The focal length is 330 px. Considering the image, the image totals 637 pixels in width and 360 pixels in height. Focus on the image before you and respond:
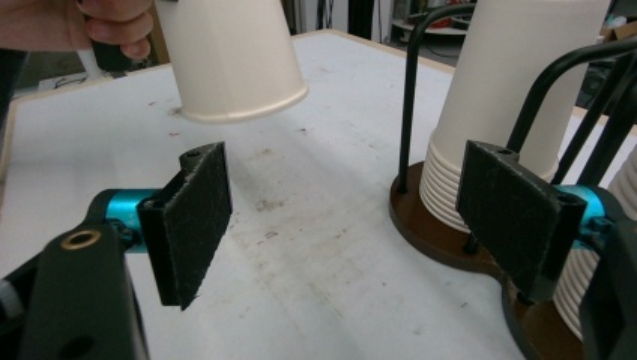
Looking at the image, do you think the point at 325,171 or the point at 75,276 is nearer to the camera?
the point at 75,276

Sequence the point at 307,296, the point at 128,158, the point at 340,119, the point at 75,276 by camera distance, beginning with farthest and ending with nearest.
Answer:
the point at 340,119 → the point at 128,158 → the point at 307,296 → the point at 75,276

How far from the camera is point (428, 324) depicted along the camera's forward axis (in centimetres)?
17.3

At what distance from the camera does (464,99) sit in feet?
0.573

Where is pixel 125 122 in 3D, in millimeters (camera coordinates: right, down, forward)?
(-221, -66, 372)

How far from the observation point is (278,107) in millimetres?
170

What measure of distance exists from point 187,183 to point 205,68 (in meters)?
0.100

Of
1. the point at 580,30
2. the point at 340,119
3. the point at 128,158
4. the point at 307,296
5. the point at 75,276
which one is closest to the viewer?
the point at 75,276

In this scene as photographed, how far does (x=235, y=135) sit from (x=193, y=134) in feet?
0.151

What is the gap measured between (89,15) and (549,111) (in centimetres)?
28.2

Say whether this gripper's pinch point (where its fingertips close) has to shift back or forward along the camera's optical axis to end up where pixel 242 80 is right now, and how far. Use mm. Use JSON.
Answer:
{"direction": "forward", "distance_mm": 49}

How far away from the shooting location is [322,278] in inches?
7.80

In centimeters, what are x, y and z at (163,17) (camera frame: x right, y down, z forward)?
(-7.6, -7.9, 15.8)

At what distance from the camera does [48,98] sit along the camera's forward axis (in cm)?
43.6

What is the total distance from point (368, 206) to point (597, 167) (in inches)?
5.72

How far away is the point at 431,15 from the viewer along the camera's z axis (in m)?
0.181

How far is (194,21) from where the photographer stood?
0.495 ft

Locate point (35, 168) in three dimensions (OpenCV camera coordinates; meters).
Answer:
(-0.266, -0.010, 0.305)

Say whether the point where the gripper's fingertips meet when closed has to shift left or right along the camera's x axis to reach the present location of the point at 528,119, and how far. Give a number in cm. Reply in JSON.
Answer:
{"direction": "right", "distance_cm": 8.1}

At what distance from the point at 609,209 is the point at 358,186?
191mm

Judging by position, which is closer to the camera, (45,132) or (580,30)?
(580,30)

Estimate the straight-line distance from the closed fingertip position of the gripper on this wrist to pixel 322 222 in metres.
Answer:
0.125

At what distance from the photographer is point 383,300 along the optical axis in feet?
0.607

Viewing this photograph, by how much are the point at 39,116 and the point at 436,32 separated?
2877 millimetres

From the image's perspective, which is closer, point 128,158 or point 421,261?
point 421,261

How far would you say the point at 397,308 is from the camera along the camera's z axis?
0.181 meters

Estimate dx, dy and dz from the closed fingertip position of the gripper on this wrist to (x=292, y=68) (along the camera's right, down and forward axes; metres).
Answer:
(-0.023, -0.066, 0.062)
